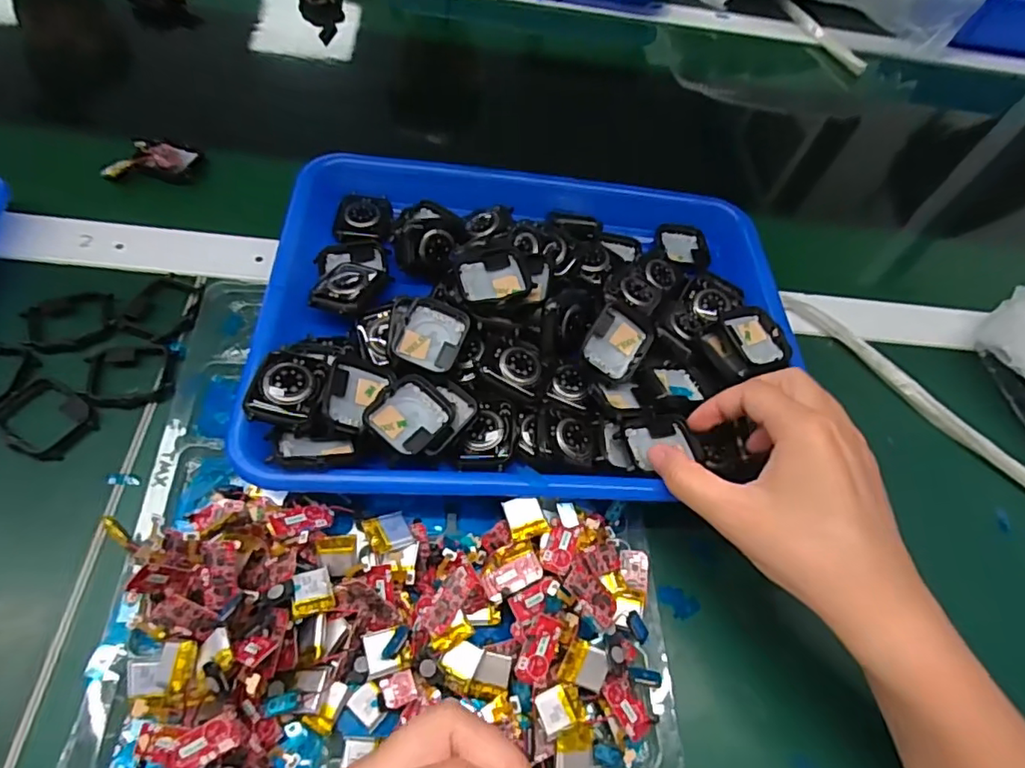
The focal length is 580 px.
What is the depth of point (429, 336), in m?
0.322
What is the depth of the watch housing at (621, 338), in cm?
34.1
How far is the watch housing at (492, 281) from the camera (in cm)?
34.2
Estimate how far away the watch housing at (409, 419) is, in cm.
30.3
